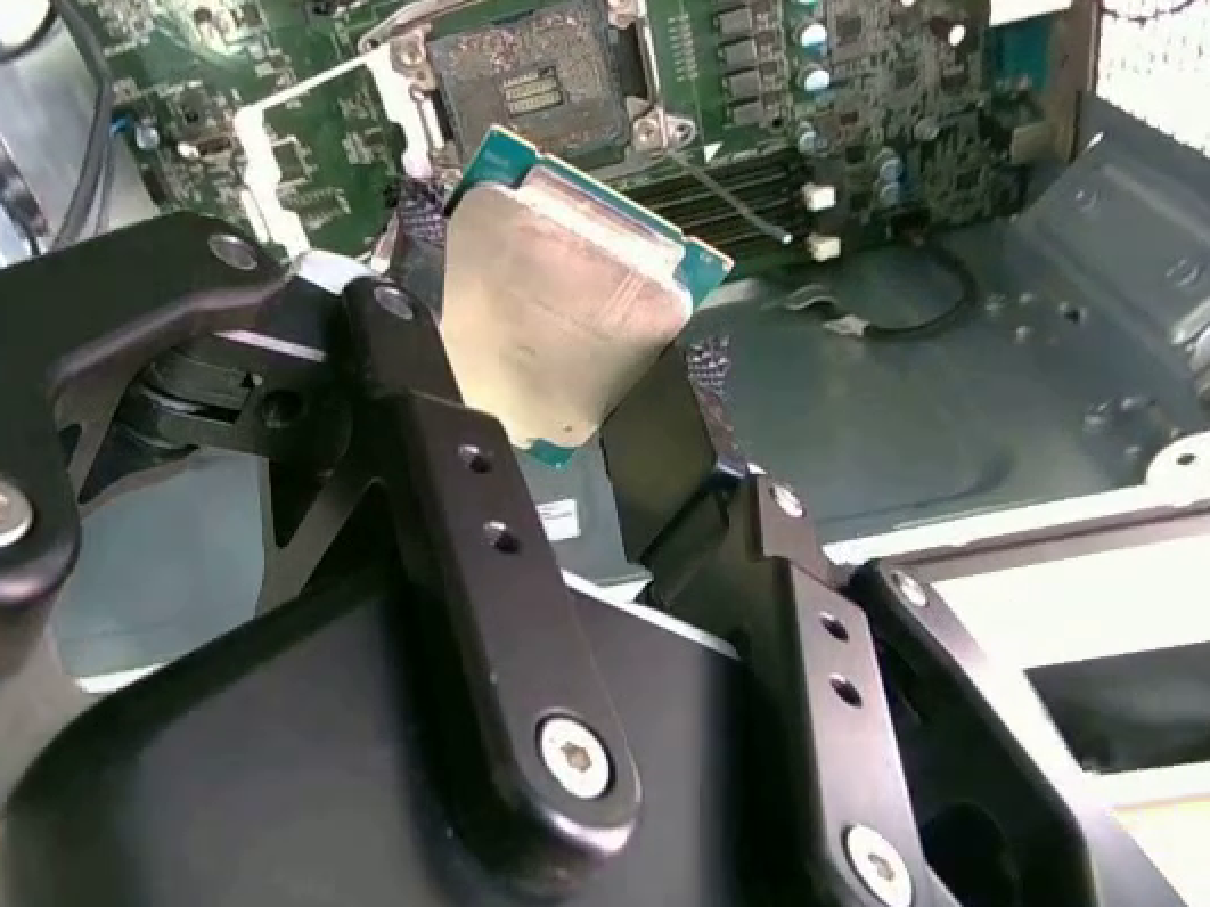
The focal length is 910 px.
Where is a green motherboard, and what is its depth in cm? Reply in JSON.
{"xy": [687, 12], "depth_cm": 29.0}
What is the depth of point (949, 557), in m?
0.22
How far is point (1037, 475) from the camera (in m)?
0.23
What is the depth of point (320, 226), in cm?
33.6
